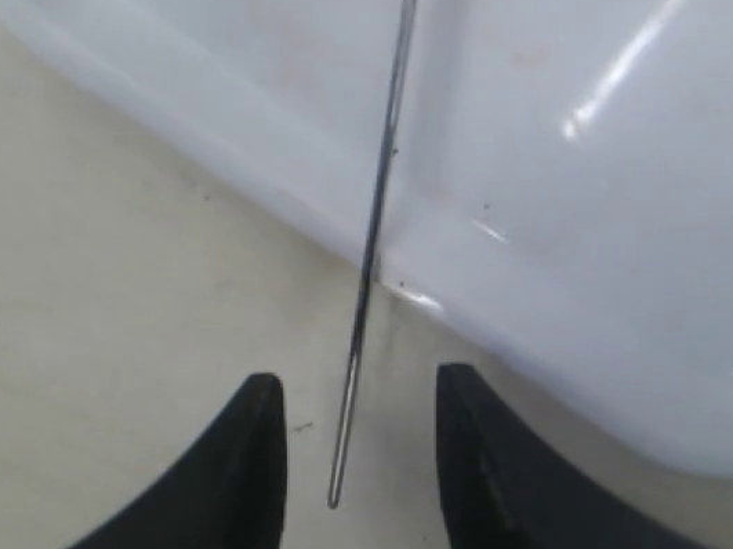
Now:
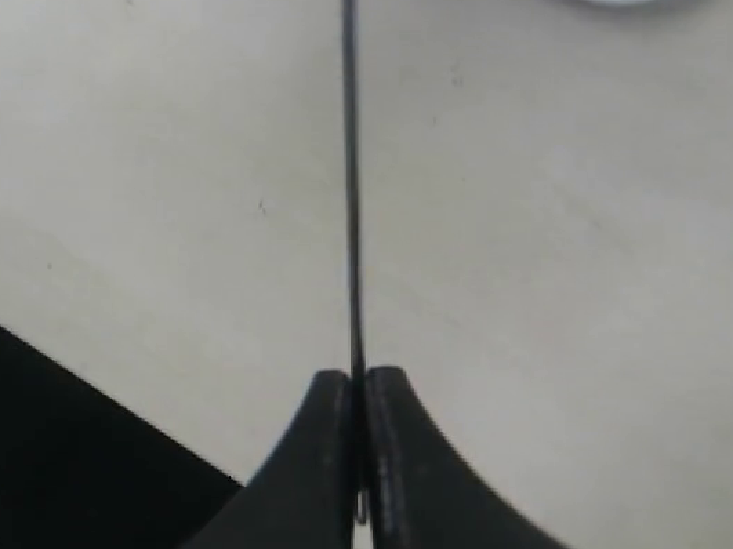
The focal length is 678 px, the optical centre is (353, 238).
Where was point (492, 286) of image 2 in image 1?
out of view
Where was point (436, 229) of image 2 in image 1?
out of view
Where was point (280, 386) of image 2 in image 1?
out of view
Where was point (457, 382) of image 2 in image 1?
out of view
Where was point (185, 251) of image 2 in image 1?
out of view
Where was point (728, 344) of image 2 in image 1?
out of view
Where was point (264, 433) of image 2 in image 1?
out of view
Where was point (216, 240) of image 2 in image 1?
out of view
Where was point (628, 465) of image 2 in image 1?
out of view
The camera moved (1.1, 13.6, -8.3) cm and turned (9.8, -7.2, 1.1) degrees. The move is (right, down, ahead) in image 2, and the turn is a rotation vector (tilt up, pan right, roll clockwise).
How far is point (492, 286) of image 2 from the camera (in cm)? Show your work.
Match in image 1: out of view, so can't triangulate
Depth ≈ 22.9 cm
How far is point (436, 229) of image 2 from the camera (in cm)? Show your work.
Match in image 1: out of view, so can't triangulate
Depth ≈ 23.0 cm
